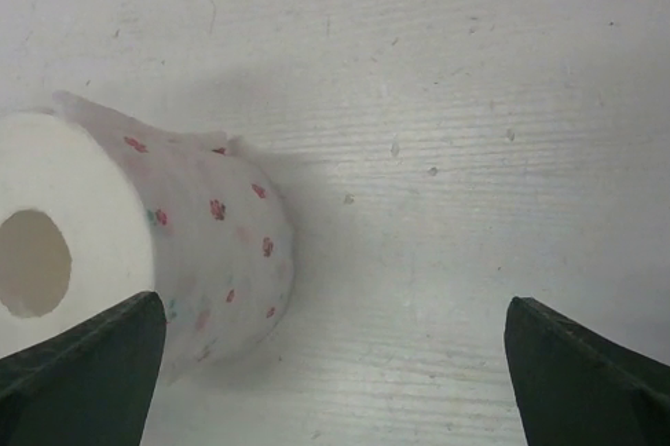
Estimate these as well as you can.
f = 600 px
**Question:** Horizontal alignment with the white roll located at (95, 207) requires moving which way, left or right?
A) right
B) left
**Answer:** B

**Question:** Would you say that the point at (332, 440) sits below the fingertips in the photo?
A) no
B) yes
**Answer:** B

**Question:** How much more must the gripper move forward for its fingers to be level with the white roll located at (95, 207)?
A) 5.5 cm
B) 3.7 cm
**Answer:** A

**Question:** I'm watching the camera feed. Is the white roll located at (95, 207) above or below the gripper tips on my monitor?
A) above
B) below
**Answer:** A

